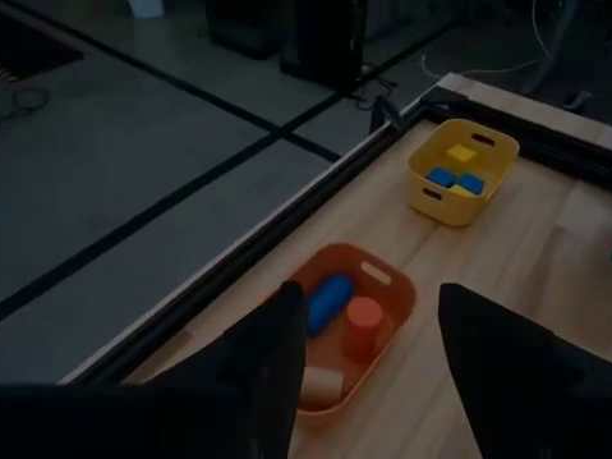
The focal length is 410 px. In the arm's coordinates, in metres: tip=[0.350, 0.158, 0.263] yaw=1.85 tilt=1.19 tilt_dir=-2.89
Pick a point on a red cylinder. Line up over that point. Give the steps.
Red cylinder: pixel (364, 327)
Spot straight below the gripper: below the picture
Gap right in the picture ≈ 0.019 m
Gap up in the picture ≈ 0.131 m
Picture right, in the arm's axes = (cos(yaw), sin(yaw)) = (cos(1.85), sin(1.85)) = (-0.276, 0.961)
Picture up, in the arm's axes = (-sin(yaw), cos(yaw)) = (-0.961, -0.276)
Move = gap right × picture right + gap up × picture up = 0.019 × (-0.276, 0.961) + 0.131 × (-0.961, -0.276) = (-0.131, -0.018) m
Goal = tip + move = (0.350, 0.158) + (-0.131, -0.018) = (0.219, 0.140) m
Length of the move = √((-0.131)² + (-0.018)²) = 0.132 m
Lined up before the move (within 0.02 m)? 0.132 ≥ 0.02, so no
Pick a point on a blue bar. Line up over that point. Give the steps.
Blue bar: pixel (328, 303)
Spot straight below the gripper: below the picture
Gap right in the picture ≈ -0.010 m
Gap up in the picture ≈ 0.176 m
Picture right, in the arm's axes = (cos(yaw), sin(yaw)) = (cos(1.85), sin(1.85)) = (-0.276, 0.961)
Picture up, in the arm's axes = (-sin(yaw), cos(yaw)) = (-0.961, -0.276)
Move = gap right × picture right + gap up × picture up = -0.010 × (-0.276, 0.961) + 0.176 × (-0.961, -0.276) = (-0.166, -0.058) m
Goal = tip + move = (0.350, 0.158) + (-0.166, -0.058) = (0.184, 0.100) m
Length of the move = √((-0.166)² + (-0.058)²) = 0.176 m
Lined up before the move (within 0.02 m)? 0.176 ≥ 0.02, so no
